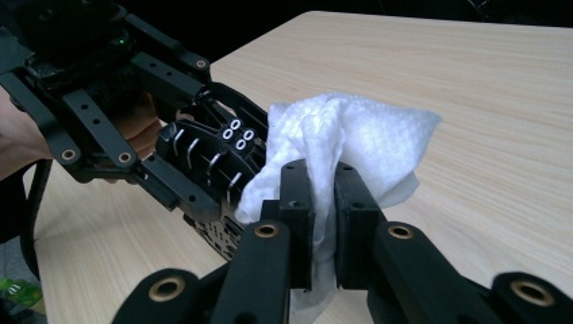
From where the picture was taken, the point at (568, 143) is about 9.3in away.
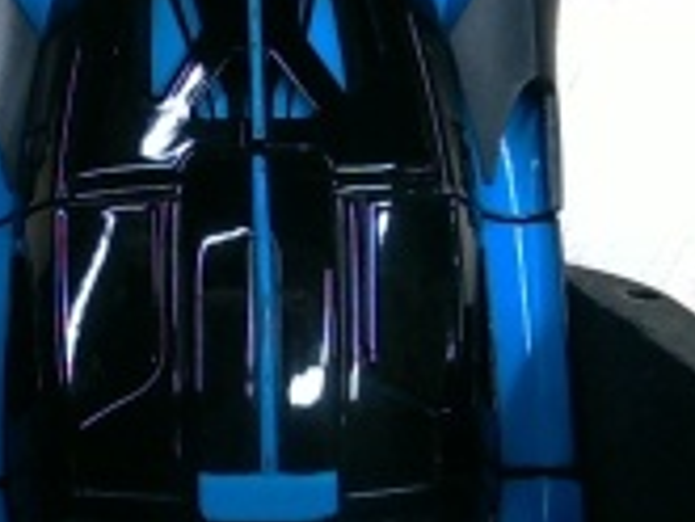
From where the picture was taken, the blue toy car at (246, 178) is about 2.8in away.
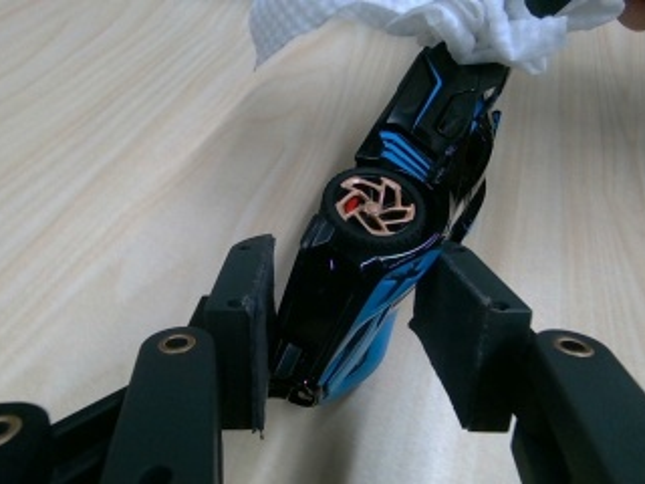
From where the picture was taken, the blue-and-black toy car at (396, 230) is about 3.4in away.
